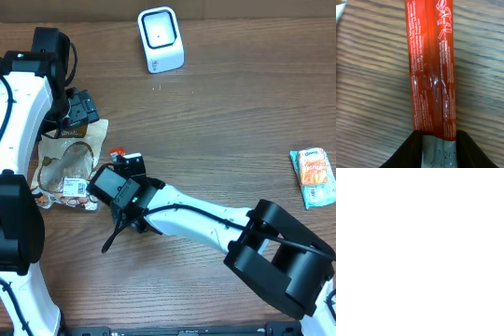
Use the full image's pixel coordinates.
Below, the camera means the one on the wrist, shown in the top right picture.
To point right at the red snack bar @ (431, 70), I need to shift 1cm left and 4cm up.
